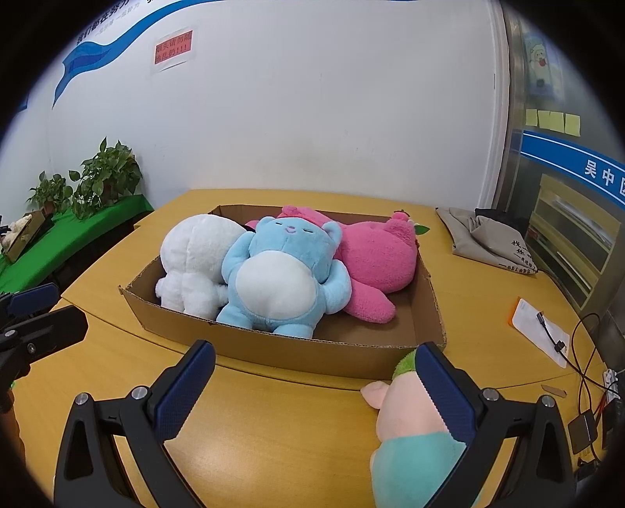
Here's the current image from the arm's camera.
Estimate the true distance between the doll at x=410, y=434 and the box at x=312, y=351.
13.7 cm
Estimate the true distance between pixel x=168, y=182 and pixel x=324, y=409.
120.0 cm
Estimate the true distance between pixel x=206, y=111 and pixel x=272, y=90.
30.4 cm
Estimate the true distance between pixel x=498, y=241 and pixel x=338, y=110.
69.9 cm
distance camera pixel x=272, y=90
That's 71.1 cm.
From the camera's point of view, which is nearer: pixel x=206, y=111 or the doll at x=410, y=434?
That's the doll at x=410, y=434.
